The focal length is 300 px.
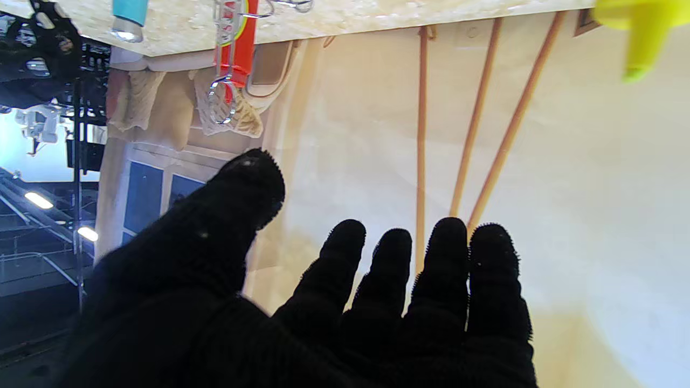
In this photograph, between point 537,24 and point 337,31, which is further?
point 337,31

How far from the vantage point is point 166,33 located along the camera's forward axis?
24.62 inches

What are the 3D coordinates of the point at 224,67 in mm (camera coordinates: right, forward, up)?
(-148, 368, 165)

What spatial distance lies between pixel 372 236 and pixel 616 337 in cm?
30.1

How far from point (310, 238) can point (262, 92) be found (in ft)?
1.004

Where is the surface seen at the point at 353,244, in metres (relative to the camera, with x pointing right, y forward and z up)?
(0.005, 0.130, -0.020)

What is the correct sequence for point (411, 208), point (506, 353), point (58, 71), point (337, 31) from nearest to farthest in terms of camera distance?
point (506, 353), point (58, 71), point (411, 208), point (337, 31)

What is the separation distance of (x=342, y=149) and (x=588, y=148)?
32.5cm

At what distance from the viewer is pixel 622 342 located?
0.996ft

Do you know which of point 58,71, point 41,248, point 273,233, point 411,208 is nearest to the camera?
point 58,71

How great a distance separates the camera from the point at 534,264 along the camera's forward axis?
359 mm

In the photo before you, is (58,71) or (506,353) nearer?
(506,353)

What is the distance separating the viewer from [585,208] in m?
0.332

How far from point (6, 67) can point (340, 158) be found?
381 millimetres

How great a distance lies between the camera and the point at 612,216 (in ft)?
1.044

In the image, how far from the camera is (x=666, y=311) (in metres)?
0.286

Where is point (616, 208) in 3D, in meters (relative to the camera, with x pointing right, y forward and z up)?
(0.299, 0.316, -0.010)

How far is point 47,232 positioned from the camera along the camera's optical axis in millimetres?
3935

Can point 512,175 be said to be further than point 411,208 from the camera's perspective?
No

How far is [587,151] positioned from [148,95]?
38.33 inches

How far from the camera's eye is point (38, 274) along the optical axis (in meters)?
3.661

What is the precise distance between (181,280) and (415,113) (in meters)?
0.434

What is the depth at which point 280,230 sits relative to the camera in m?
0.540
